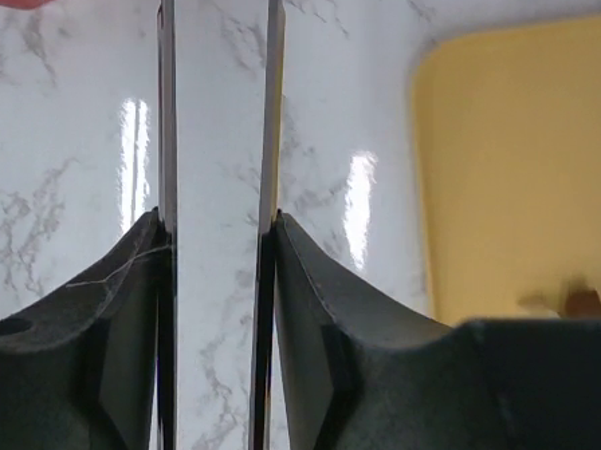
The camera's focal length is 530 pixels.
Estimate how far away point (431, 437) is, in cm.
4.3
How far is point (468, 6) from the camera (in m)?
0.303
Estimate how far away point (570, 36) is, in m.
0.297
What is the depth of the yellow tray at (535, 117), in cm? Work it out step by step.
Real size ≈ 17.0 cm
Edges: (530, 27), (556, 304)
Size in the image = sqrt((556 - 530)^2 + (304 - 27)^2) = 278 px
Depth = focal length * real size / size in the image = 530 * 17.0 / 278 = 32.4 cm
